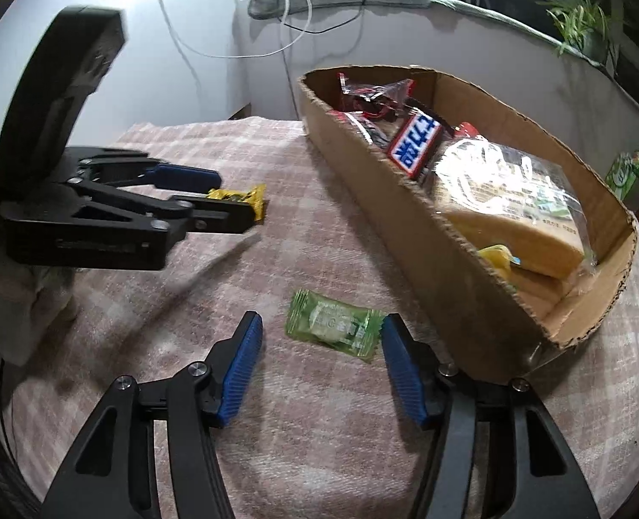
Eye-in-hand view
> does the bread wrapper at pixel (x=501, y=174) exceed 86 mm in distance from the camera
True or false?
true
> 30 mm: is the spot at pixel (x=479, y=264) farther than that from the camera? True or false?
true
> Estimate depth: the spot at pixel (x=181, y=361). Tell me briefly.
114 mm, roughly.
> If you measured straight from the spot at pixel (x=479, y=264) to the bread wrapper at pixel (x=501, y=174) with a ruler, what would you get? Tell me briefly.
They're about 102 mm apart.
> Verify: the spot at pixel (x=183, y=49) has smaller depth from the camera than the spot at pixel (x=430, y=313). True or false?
false
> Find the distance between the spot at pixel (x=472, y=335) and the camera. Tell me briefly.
86 mm from the camera.
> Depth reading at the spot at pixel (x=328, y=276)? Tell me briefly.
About 143 mm.
